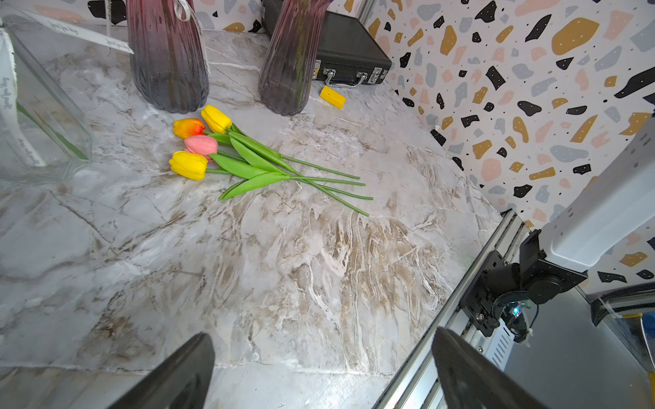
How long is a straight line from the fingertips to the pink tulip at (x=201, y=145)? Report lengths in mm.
I estimate 316 millimeters.
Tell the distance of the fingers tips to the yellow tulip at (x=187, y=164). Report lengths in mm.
Roughly 302 millimeters.
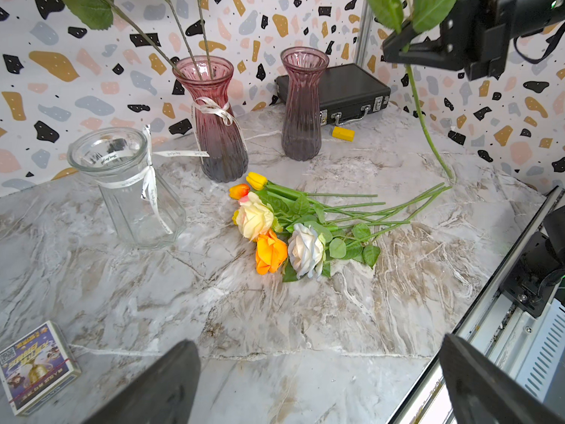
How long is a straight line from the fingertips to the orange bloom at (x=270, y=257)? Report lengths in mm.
I estimate 343 millimeters.
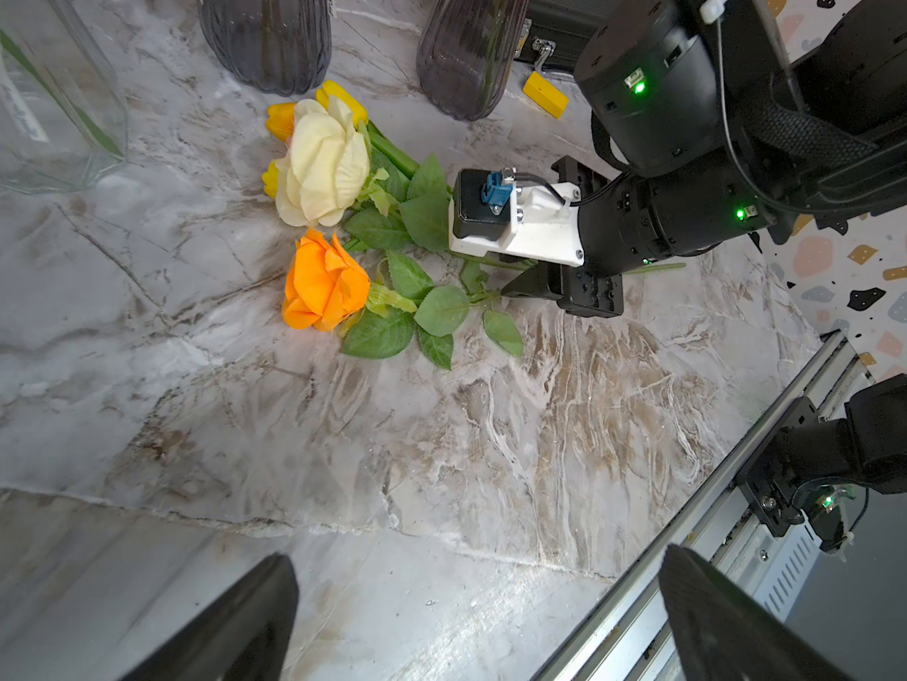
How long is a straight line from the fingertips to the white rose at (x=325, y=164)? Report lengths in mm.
I estimate 251 millimeters.
